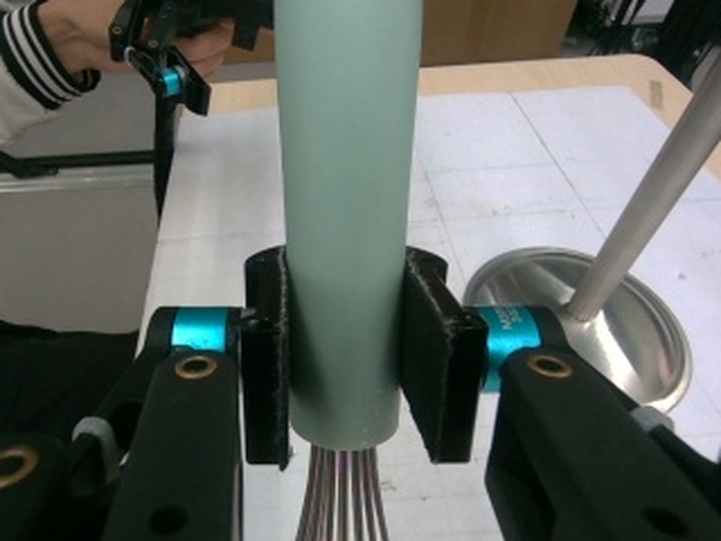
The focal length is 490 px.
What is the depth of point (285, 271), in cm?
9.4
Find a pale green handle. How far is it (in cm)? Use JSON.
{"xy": [348, 39], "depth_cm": 7.3}
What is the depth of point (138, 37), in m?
0.299
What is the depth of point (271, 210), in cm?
44.1
